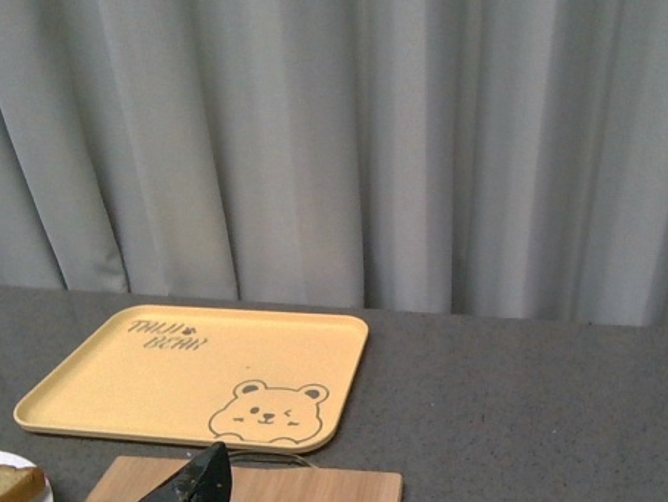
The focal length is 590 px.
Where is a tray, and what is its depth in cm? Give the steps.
Location: (252, 379)
Edges: (54, 369), (351, 385)
Apparent span = sqrt((351 - 54)**2 + (385 - 369)**2) = 297 px
Physical span ~ 31.1 cm
Distance from the camera = focal length * physical span / apparent span = 590 * 31.1 / 297 = 61.8 cm
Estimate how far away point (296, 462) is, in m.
0.499
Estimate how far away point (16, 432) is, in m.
0.541
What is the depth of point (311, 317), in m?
0.704
